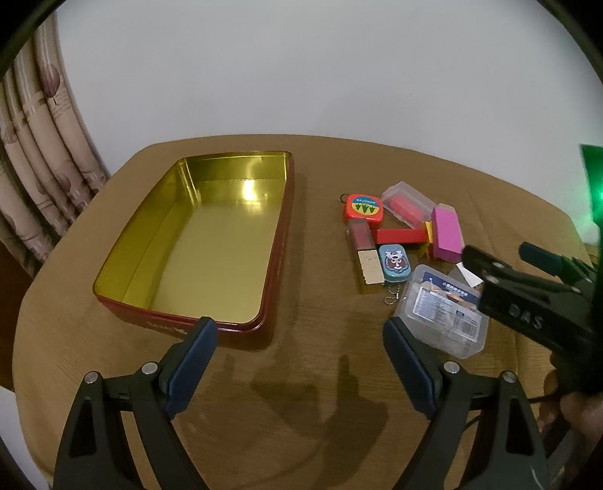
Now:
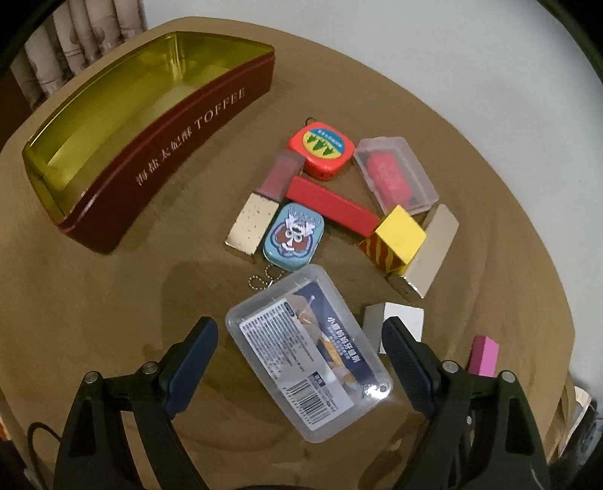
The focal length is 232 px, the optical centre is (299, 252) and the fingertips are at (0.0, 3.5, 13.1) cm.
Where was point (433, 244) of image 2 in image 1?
[450, 228]
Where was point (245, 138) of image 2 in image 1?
[313, 225]
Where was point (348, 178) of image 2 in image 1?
[387, 220]
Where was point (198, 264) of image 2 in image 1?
[347, 311]
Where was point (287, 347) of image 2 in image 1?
[438, 307]
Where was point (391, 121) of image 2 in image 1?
[377, 171]
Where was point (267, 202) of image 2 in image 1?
[369, 251]
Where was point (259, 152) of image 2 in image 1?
[329, 230]
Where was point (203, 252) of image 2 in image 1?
[346, 303]
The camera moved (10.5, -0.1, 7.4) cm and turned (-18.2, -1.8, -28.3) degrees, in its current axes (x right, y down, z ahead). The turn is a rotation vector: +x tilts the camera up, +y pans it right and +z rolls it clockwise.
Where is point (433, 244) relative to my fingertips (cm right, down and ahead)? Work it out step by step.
In image 1: (450, 228)
Lens distortion: too large to triangulate
Depth by eye ≈ 16.6 cm
Right of the camera ≈ 11.0 cm
Down from the camera ≈ -0.6 cm
From the fingertips = (right, down, depth) - fingertips = (11.0, -0.6, 16.6) - (0.0, 3.5, 13.1) = (11.0, -4.1, 3.5) cm
Would closing now pinch that exact spot? no
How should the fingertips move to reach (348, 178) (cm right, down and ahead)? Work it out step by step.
In image 1: (387, 220)
Lens distortion: small
Without the rotation = (387, 220) rotated by (18.2, 1.8, 28.3) degrees = (425, 195)
Disparity in x = 425 - 348 = 77 px
Pixels from centre = 425 - 299 = 126 px
Depth = (focal length · move right - pixels from centre · move ahead) / disparity = (232 · 10.5 - 126 · 7.4) / 77 = (2436 - 932.4) / 77 = 1503.6 / 77 = 19.5 cm
Right of the camera ≈ 4.4 cm
Down from the camera ≈ -6.6 cm
From the fingertips = (right, down, depth) - fingertips = (4.4, -6.6, 19.5) - (0.0, 3.5, 13.1) = (4.4, -10.1, 6.4) cm
Would closing now pinch that exact spot? no
